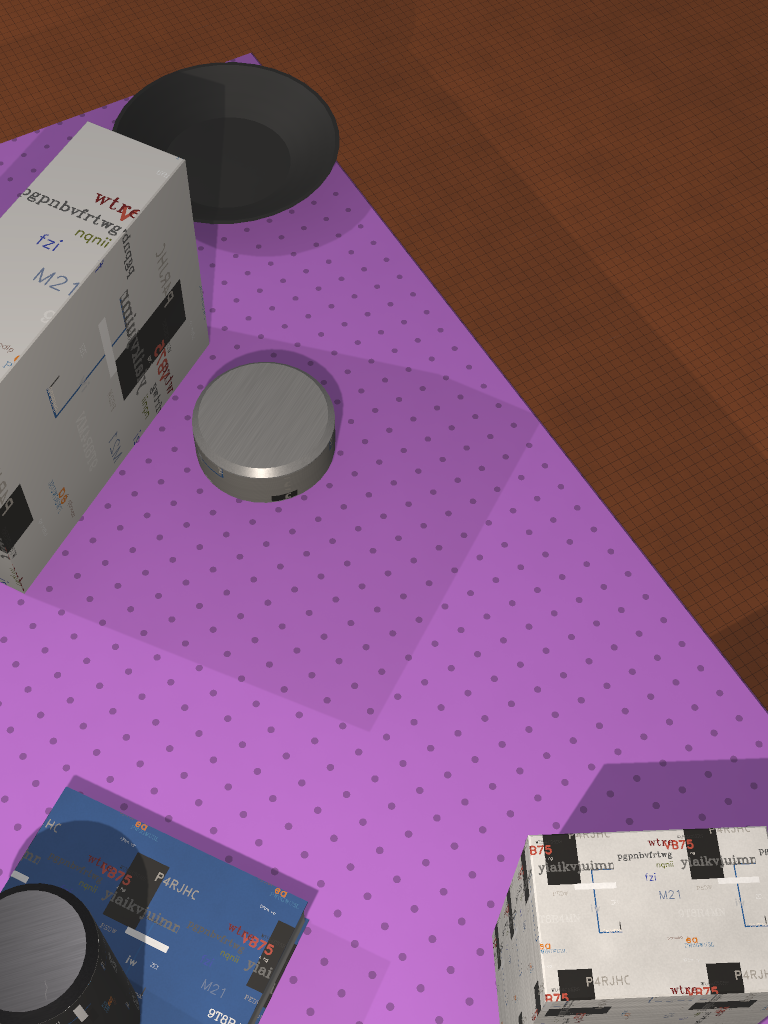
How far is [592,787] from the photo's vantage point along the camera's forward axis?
2.389ft

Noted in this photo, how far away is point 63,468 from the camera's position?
76.0 centimetres

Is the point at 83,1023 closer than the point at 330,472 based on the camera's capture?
Yes

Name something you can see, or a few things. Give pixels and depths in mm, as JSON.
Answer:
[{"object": "plate", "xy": [237, 137], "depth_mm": 973}]

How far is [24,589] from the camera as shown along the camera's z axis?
0.777 meters

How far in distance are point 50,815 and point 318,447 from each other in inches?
10.14

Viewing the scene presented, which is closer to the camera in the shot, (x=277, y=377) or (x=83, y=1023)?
(x=83, y=1023)

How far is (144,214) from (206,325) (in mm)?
143

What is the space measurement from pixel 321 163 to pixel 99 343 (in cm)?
27.5

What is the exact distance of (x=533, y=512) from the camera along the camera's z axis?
81.8 centimetres

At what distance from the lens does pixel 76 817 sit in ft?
2.225

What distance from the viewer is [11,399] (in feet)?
2.219

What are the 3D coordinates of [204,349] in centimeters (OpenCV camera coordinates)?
(-11.5, -10.4, 87.4)

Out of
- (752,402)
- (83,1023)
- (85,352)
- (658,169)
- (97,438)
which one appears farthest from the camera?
(658,169)

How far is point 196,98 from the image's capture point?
0.980m

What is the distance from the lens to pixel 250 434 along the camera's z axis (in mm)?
800

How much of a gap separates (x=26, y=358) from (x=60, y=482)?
108mm

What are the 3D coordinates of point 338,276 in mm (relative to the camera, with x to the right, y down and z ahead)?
(-30, -158, 912)
